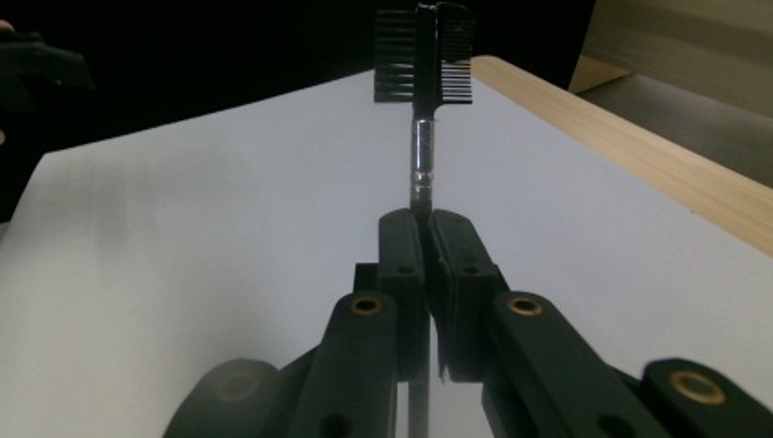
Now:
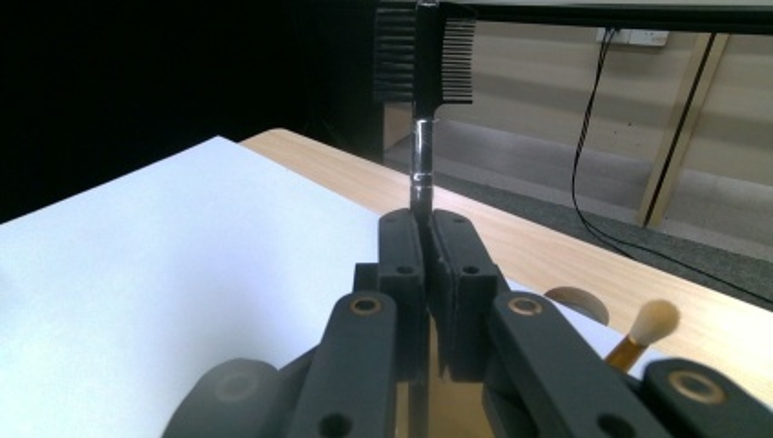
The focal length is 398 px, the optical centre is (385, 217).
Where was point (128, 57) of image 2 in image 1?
out of view
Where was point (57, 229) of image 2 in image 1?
[281, 121]
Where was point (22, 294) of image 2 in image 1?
[257, 179]
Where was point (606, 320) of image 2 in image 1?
out of view
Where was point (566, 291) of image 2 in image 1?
out of view
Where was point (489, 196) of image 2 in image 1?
hidden
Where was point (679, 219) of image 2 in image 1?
out of view
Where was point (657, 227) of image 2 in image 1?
out of view
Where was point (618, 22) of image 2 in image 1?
out of view
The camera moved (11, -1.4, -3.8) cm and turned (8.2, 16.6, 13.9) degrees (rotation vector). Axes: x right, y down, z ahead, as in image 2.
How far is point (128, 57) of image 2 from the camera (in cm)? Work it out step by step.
Match in image 1: out of view, so can't triangulate
Estimated depth ~ 81.7 cm
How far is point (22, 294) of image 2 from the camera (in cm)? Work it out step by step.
Match in image 1: (257, 179)
Lens distortion: small
Without the rotation = (257, 179) rotated by (-8.2, -16.6, -13.9) degrees = (114, 287)
Parallax in x = 114 - 22 = 92 px
Pixels from centre = 114 - 385 = -271 px
Depth = (focal length * move right - pixels from centre * move ahead) / parallax = (398 * 11 - (-271) * (-3.8)) / 92 = (4378 - 1029.8) / 92 = 3348.2 / 92 = 36.4 cm
